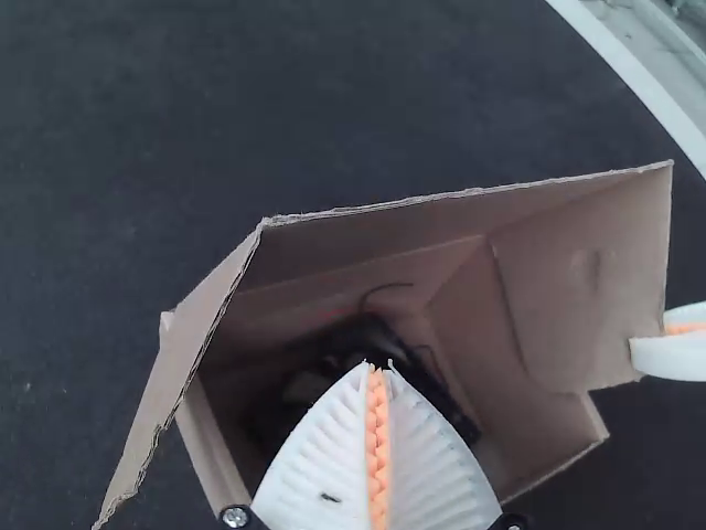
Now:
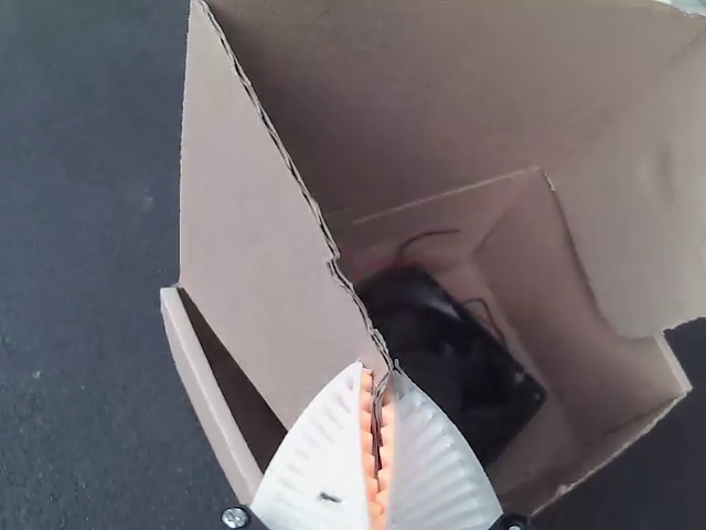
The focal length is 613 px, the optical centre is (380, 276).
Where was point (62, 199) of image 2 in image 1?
[49, 209]
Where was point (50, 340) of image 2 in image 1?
[34, 344]
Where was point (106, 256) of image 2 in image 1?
[89, 269]
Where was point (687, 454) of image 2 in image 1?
[609, 490]
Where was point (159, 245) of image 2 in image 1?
[138, 264]
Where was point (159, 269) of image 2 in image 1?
[137, 287]
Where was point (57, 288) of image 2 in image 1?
[42, 295]
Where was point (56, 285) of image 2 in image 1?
[41, 292]
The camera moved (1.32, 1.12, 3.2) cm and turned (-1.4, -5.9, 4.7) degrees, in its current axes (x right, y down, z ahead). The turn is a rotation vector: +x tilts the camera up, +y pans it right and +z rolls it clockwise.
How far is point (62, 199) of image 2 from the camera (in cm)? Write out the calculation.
Same point in image 1: (49, 209)
Lens distortion: too large to triangulate
Depth ≈ 31.4 cm
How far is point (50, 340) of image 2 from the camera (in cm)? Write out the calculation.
Same point in image 1: (34, 344)
Lens distortion: too large to triangulate
Depth ≈ 26.8 cm
